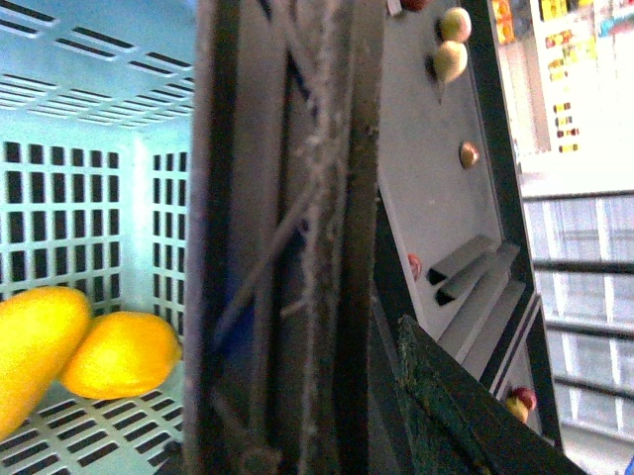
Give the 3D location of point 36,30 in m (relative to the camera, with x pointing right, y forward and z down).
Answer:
(-0.123, 0.172, -0.093)

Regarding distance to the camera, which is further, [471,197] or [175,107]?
[471,197]

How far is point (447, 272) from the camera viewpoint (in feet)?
3.050

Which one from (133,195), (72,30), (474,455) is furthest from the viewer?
(133,195)

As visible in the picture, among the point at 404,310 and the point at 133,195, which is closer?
the point at 133,195

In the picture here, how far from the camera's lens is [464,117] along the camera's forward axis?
1081 millimetres

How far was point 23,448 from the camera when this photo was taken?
256mm

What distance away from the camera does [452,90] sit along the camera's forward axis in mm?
1035

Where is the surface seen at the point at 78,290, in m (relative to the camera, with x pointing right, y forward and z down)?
(-0.176, 0.291, 0.035)

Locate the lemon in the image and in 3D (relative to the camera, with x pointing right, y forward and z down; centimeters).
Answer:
[124, 353], at (-14.2, 29.1, 8.2)

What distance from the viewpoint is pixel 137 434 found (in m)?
0.284

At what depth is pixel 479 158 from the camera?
115.7cm

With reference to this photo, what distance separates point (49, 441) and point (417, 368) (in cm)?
28.8

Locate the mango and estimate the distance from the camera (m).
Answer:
(35, 346), 0.250 m

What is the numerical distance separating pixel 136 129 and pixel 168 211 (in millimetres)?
74

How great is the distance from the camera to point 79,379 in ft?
0.921

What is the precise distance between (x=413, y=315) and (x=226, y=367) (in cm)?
72.6

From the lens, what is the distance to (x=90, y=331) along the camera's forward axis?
0.943 ft

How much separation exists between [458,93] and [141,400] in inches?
41.43
